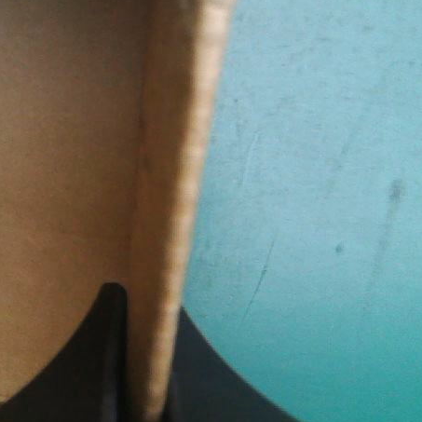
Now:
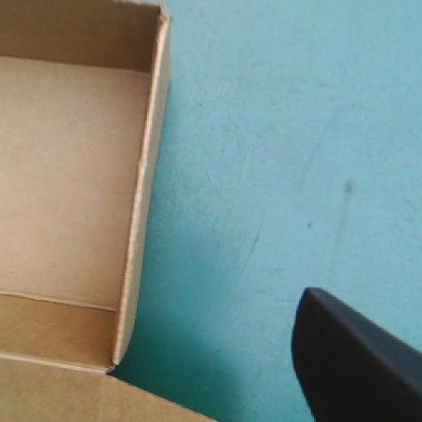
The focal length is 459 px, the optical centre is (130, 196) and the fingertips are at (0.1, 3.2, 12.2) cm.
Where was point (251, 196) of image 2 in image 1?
[256, 208]
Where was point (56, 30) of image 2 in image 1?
out of view
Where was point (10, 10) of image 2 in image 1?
out of view
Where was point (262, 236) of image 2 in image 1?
[271, 267]
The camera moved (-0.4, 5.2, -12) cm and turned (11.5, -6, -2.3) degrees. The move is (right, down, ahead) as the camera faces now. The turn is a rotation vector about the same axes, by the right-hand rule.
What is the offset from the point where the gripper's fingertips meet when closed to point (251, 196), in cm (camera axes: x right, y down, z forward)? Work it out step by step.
In image 1: (256, 208)
Lens distortion: small
With the camera's turn undone = (256, 208) rotated by (-11.5, 6, 2.3) degrees = (311, 311)
Shift in y = 311 - 196 = 115 px
Pixels from centre = 311 - 196 = 115 px
Depth = (focal length * move down - pixels from centre * move ahead) / shift = (459 * 5.2 - 115 * (-12)) / 115 = (2386.8 - (-1380)) / 115 = 3766.8 / 115 = 32.8 cm
Right of the camera = (x - centre x) * depth / focal length = (251 - 130) * 32.8 / 459 = 8.6 cm
Down from the camera = (y - centre y) * depth / focal length = (196 - 196) * 32.8 / 459 = 0.0 cm
Offset = (right, down, depth) - fingertips = (8.6, 0.0, 32.8) - (0.1, 3.2, 12.2) = (8.5, -3.2, 20.6) cm
Between the fingers? no
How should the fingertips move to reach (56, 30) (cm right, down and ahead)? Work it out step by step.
In image 1: out of view, so can't triangulate
Depth by eye: about 28.7 cm
Right of the camera = (x - centre x) * depth / focal length = (56 - 130) * 28.7 / 459 = -4.6 cm
Down from the camera = (y - centre y) * depth / focal length = (30 - 196) * 28.7 / 459 = -10.4 cm
Offset = (right, down, depth) - fingertips = (-4.6, -10.4, 28.7) - (0.1, 3.2, 12.2) = (-4.7, -13.6, 16.5) cm
Between the fingers? no
